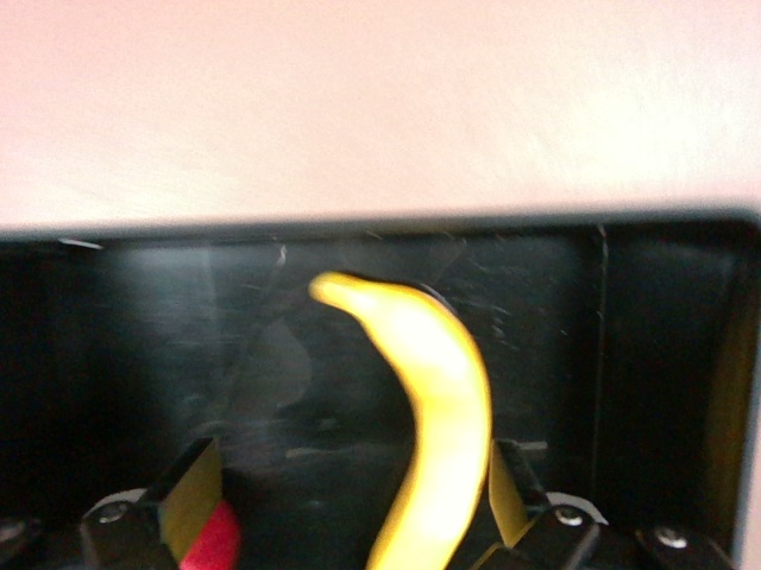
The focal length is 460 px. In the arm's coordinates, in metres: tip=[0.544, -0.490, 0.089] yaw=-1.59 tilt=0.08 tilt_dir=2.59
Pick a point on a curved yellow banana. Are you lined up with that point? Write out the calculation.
Curved yellow banana: pixel (434, 356)
Going straight down, the gripper lands at: (372, 376)
Gap right in the image ≈ 0.032 m
Gap up in the image ≈ 0.021 m
Image right, in the arm's axes = (cos(yaw), sin(yaw)) = (cos(-1.59), sin(-1.59)) = (-0.019, -1.000)
Image up, in the arm's axes = (-sin(yaw), cos(yaw)) = (1.000, -0.019)
Move = gap right × image right + gap up × image up = 0.032 × (-0.019, -1.000) + 0.021 × (1.000, -0.019) = (0.020, -0.032) m
Target = tip + move = (0.544, -0.490) + (0.020, -0.032) = (0.564, -0.522) m
Distance to move = √(0.020² + (-0.032)²) = 0.038 m
Lined up (within 0.02 m)? 0.038 ≥ 0.02, so no
